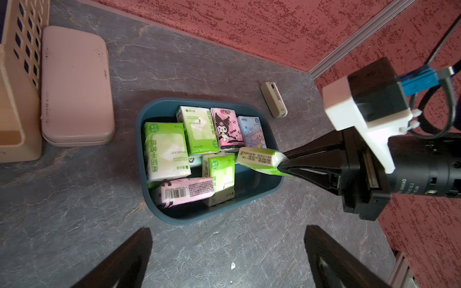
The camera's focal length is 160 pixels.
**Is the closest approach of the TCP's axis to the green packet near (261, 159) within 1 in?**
no

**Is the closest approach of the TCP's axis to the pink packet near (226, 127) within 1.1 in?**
yes

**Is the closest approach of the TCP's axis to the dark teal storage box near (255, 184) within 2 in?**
no

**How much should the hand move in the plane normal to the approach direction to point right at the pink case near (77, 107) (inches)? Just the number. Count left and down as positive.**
[7.5, -1.3]

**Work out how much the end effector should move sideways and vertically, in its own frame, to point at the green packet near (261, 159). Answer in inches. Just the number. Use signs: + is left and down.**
[-1.8, 1.2]

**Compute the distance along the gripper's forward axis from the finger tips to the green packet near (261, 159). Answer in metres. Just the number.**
0.124

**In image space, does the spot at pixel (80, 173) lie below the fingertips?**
no

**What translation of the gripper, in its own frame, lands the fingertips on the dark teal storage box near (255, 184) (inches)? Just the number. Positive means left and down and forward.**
[-2.1, 5.1, 7.7]

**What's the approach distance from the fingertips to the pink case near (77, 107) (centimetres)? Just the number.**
14.0

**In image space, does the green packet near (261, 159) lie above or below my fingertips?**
above

